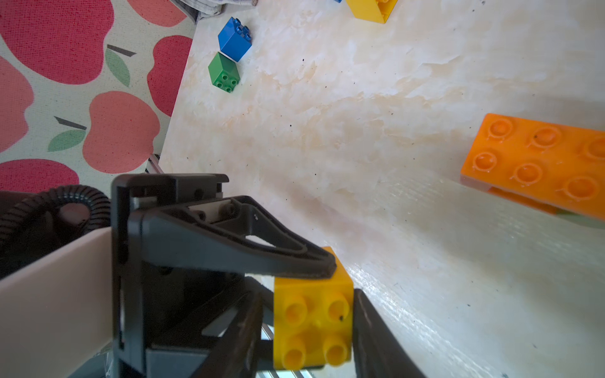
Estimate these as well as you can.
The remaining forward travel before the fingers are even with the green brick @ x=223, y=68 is 298 millimeters.
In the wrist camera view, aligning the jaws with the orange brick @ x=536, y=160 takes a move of 107 millimeters to the right and 53 millimeters up.
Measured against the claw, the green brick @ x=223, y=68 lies left.
